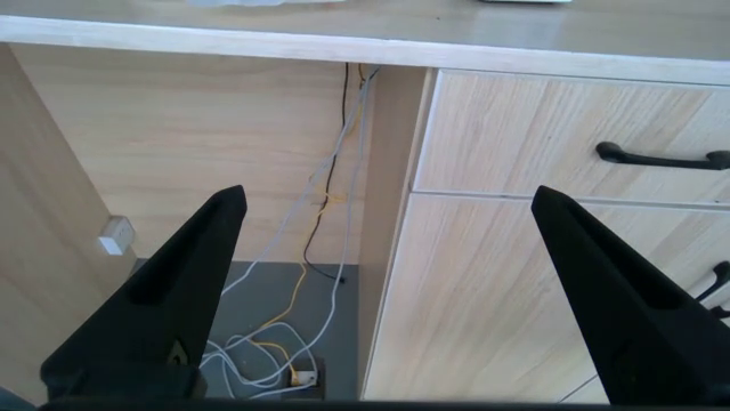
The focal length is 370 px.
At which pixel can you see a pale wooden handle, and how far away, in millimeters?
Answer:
Not in frame.
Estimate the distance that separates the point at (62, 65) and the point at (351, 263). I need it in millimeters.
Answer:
879
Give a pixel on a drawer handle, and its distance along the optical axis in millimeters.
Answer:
(660, 158), 355 millimetres
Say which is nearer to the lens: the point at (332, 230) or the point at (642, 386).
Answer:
point at (642, 386)
